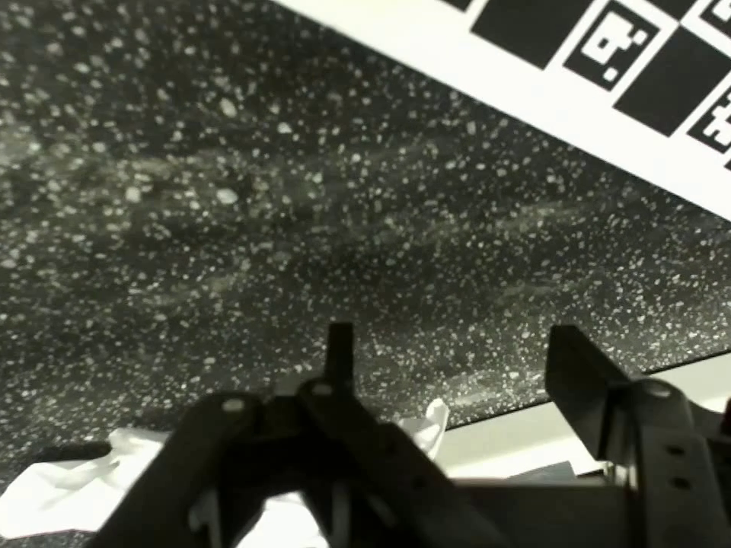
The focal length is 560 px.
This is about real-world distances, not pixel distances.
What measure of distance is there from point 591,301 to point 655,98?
0.280 feet

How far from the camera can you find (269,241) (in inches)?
6.39

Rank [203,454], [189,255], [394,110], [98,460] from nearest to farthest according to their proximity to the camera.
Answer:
1. [203,454]
2. [394,110]
3. [189,255]
4. [98,460]

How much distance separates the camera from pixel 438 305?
0.621 feet

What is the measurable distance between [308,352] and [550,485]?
11.5cm

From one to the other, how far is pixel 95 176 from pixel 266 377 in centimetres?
9.6

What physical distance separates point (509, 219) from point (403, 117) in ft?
0.158

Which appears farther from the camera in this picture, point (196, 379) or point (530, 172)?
point (196, 379)

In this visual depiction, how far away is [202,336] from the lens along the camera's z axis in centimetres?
18.7

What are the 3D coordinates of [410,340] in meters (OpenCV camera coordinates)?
(0.016, 0.024, 0.201)

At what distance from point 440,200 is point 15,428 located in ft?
0.600

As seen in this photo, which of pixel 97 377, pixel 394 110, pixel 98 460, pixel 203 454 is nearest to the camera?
pixel 203 454

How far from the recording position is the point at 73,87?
0.125m

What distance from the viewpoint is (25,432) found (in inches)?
8.44

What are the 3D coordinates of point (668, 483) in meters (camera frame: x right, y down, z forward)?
(0.047, 0.032, 0.087)

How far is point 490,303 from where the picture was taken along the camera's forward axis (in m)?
0.191

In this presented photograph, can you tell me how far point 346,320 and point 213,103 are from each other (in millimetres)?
86

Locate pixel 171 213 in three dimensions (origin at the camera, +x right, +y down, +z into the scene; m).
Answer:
(-0.053, -0.017, 0.152)

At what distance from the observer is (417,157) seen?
14.8 cm

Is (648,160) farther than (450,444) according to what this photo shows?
No

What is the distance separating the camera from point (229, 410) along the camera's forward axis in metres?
0.111

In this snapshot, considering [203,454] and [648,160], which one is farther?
[648,160]

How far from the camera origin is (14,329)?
0.575 ft
